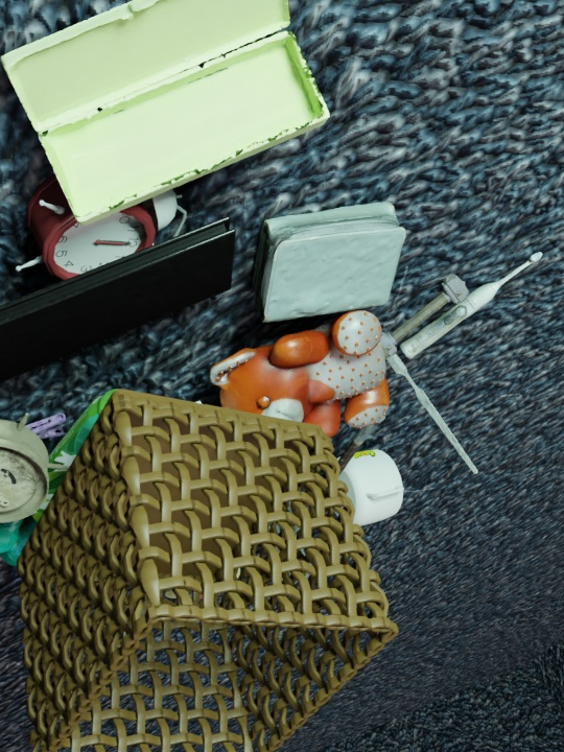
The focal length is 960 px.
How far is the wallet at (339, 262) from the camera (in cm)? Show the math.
Opposite edges: (254, 272), (401, 250)
Real size ≈ 13.2 cm
Apparent size = √((401 - 254)² + (272 - 250)²) = 149 px
Depth = focal length · real size / apparent size = 960 · 13.2 / 149 = 85.0 cm
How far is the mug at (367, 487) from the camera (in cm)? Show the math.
Opposite edges: (361, 451), (384, 519)
Real size ≈ 9.4 cm
Apparent size = √((384 - 361)² + (519 - 451)²) = 72 px
Depth = focal length · real size / apparent size = 960 · 9.4 / 72 = 125.3 cm
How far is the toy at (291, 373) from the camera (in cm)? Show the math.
Opposite edges: (221, 405), (393, 342)
Real size ≈ 18.2 cm
Apparent size = √((393 - 221)² + (405 - 342)²) = 183 px
Depth = focal length · real size / apparent size = 960 · 18.2 / 183 = 95.5 cm
